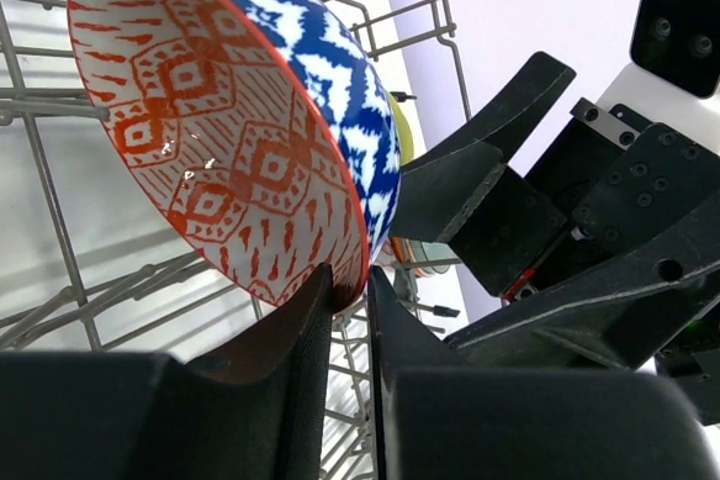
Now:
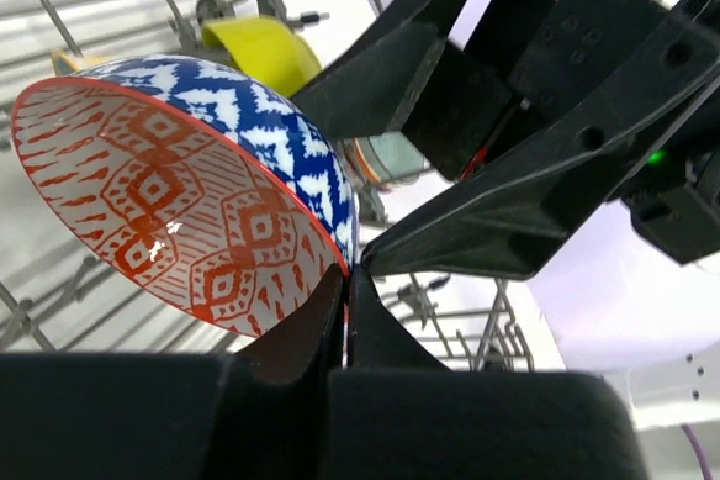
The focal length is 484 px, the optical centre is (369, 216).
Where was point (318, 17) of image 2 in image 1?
[406, 97]
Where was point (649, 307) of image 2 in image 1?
hidden
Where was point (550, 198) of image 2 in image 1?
moved
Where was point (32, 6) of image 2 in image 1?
hidden
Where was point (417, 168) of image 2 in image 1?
[446, 262]
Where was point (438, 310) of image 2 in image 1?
hidden
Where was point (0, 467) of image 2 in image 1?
on the gripper
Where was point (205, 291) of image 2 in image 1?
moved
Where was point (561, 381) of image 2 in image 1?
on the gripper
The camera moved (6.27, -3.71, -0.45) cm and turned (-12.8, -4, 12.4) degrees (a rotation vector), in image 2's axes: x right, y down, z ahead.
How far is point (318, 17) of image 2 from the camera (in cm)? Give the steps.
Same point in image 1: (406, 97)
Lens distortion: small
With the camera's turn undone = (406, 97) rotated by (12.8, 4, -12.4) degrees = (403, -37)
Disparity in x = 403 - 318 = 85 px
Pixels from centre = 403 - 369 = 34 px
Depth = (focal length * move right - pixels from centre * move ahead) / disparity = (484 * 6.27 - 34 * (-0.45)) / 85 = (3034.68 - (-15.3)) / 85 = 3049.98 / 85 = 35.9 cm
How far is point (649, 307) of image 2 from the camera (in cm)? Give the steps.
Same point in image 1: hidden, so can't triangulate
Depth by eye ≈ 80.5 cm
